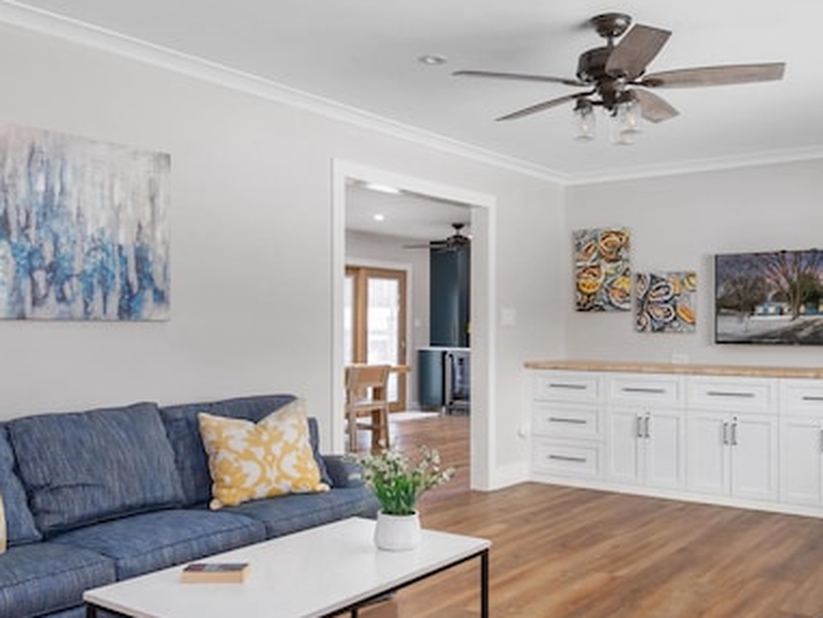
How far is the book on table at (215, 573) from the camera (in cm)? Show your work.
Opposite edges: (182, 571), (247, 572)
True span ≈ 19.6 cm
Span in pixels = √((247 − 182)² + (572 − 571)²) = 65 px
Focal length ≈ 830 px
Depth = focal length × true span ÷ span in pixels = 830 × 19.6 ÷ 65 = 250.3 cm
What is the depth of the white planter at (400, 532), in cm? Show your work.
Opposite edges: (374, 532), (420, 532)
True span ≈ 15.8 cm
Span in pixels = 420 − 374 = 46 px
Depth = focal length × true span ÷ span in pixels = 830 × 15.8 ÷ 46 = 285.1 cm
